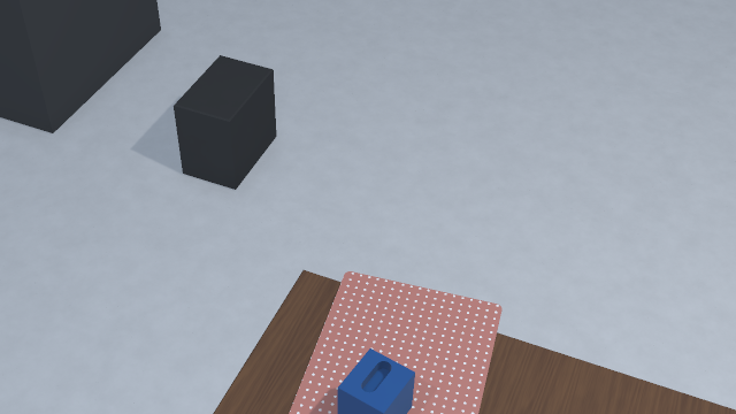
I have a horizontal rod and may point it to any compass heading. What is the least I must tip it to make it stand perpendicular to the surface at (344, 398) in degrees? 1°
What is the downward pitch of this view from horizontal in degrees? 43°
